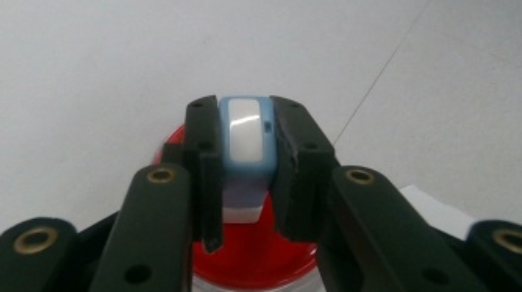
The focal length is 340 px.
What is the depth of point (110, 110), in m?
0.16
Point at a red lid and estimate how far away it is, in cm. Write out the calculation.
Pixel: (258, 263)
Edges: (232, 224), (273, 288)
Size in pixels = √((273 - 232)² + (288 - 224)²) = 76 px
Real size ≈ 2.6 cm
Depth = focal length × real size / size in pixels = 340 × 2.6 / 76 = 11.6 cm
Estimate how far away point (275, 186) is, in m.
0.10
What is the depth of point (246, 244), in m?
0.12
